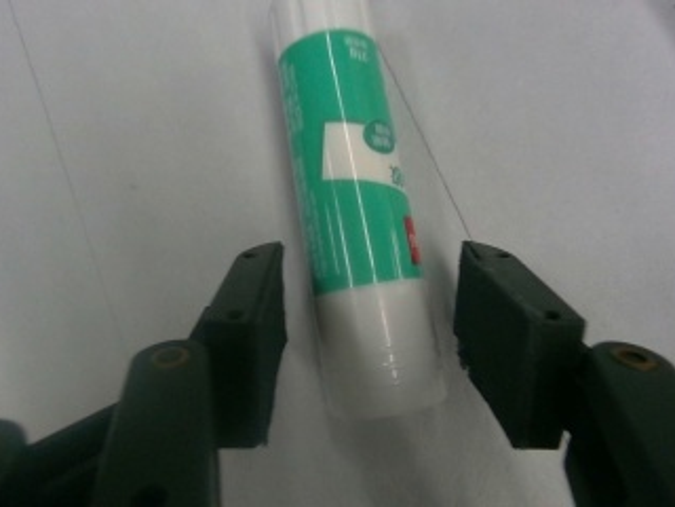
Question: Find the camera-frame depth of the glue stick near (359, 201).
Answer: The depth is 9.1 centimetres.

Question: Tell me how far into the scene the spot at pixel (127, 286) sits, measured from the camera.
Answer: 11.5 centimetres.

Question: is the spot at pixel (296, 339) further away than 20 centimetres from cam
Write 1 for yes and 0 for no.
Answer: 0

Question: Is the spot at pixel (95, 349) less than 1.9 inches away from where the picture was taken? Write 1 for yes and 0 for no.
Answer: 0

